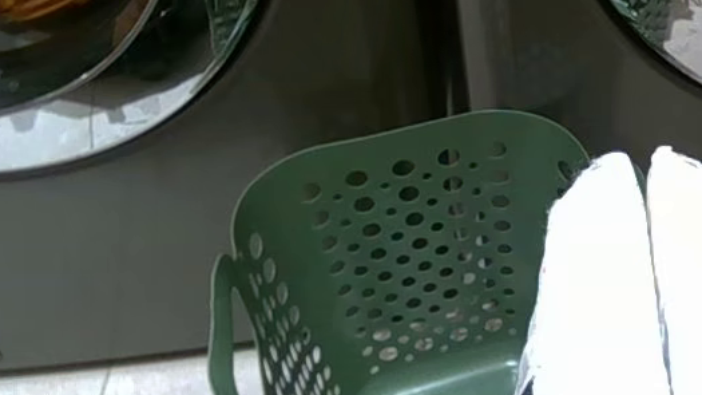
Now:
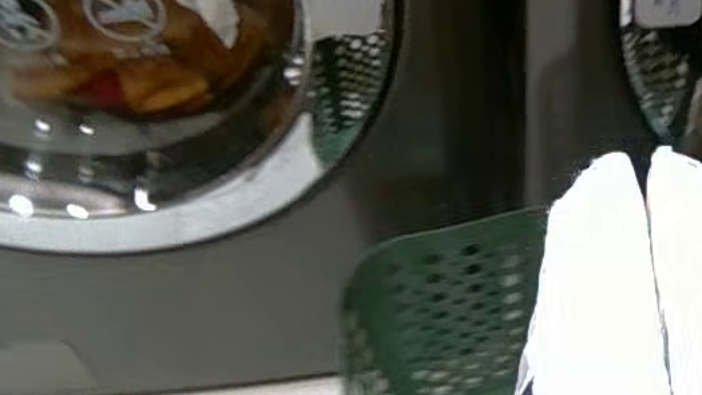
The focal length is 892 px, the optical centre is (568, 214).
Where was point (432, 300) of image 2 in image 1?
[364, 233]
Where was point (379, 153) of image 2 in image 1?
[284, 42]
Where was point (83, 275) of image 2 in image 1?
out of view
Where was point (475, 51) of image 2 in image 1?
out of view
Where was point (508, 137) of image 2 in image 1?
[440, 25]
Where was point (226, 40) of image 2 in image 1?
out of view
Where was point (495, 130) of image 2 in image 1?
[424, 17]
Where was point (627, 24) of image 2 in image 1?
out of view
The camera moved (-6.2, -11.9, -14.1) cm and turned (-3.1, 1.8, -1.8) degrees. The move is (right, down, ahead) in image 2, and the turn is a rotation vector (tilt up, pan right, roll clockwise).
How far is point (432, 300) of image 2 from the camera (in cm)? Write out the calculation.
Match in image 1: (364, 233)
Lens distortion: small
Corrected for the turn = (364, 233) rotated by (3.1, -1.8, 1.8) degrees = (334, 178)
Disparity in y = 178 − 300 = -122 px
Pixels from centre = 178 − 214 = -36 px
Depth = (focal length × move down − pixels from centre × move ahead) / disparity = (892 × (-11.9) − (-36) × (-14.1)) / (-122) = (-10614.8 − 507.6) / (-122) = -11122.4 / (-122) = 91.2 cm
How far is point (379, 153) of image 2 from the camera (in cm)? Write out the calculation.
Match in image 1: (284, 42)
Lens distortion: small
Corrected for the turn = (284, 42) rotated by (3.1, -1.8, 1.8) degrees = (256, -20)
Disparity in y = -20 − 153 = -173 px
Pixels from centre = -20 − 214 = -234 px
Depth = (focal length × move down − pixels from centre × move ahead) / disparity = (892 × (-11.9) − (-234) × (-14.1)) / (-173) = (-10614.8 − 3299.4) / (-173) = -13914.2 / (-173) = 80.4 cm
